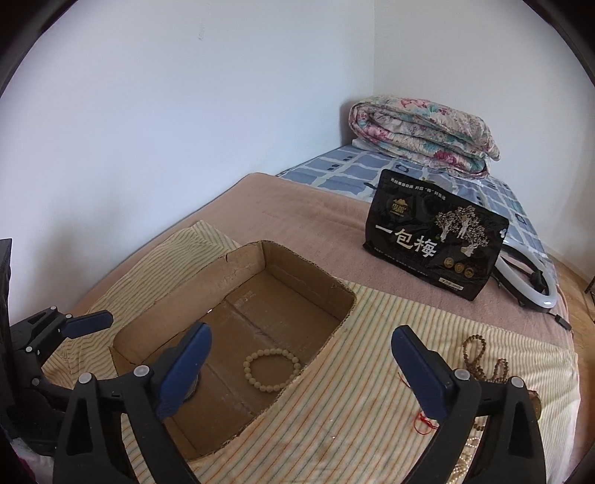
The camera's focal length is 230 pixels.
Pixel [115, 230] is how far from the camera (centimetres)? 35.3 cm
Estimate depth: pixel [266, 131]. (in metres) 0.613 m
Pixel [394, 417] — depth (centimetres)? 18.9 cm
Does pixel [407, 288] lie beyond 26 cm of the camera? Yes
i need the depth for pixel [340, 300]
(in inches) 10.4 in
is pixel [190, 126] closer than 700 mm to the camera Yes
